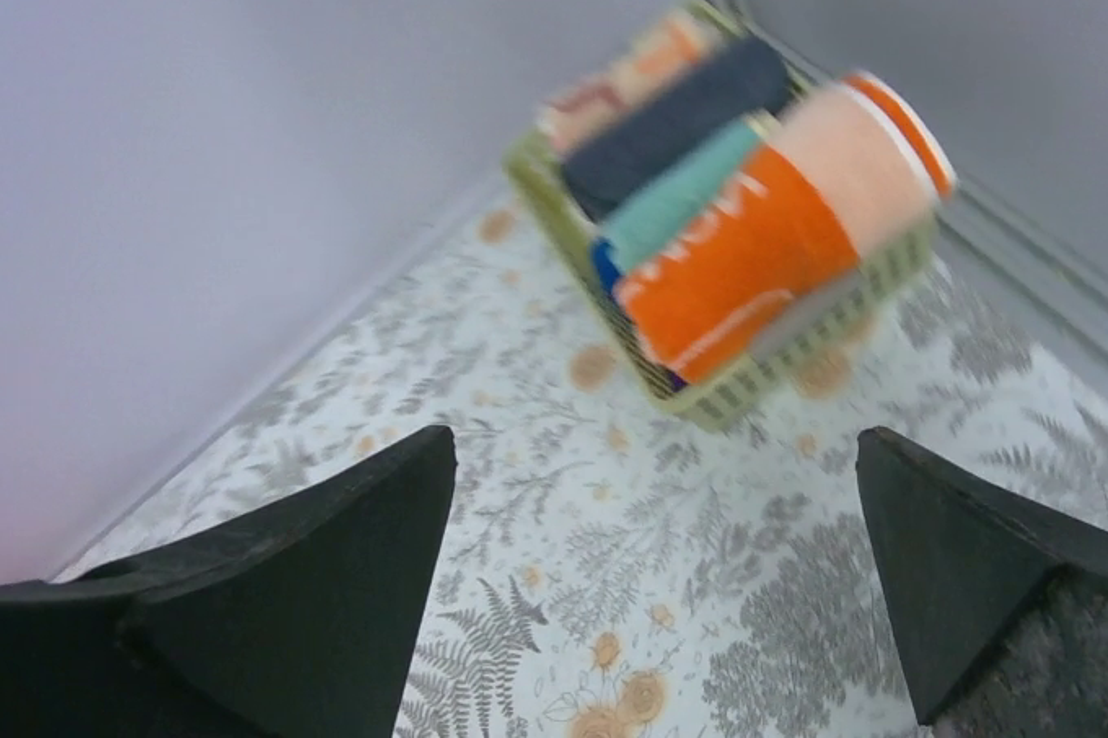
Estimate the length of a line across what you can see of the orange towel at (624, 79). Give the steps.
Physical span ~ 13.4 cm
Edge pixels: (547, 136), (702, 24)
Apparent span = sqrt((702 - 547)**2 + (136 - 24)**2) = 191 px
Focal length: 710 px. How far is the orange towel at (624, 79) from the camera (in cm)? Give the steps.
Distance = focal length * physical span / apparent span = 710 * 13.4 / 191 = 49.8 cm
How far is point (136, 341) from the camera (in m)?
0.64
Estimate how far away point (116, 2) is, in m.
0.47
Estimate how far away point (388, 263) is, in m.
0.71
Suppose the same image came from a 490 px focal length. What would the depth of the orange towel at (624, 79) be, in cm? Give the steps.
Distance = focal length * physical span / apparent span = 490 * 13.4 / 191 = 34.4 cm
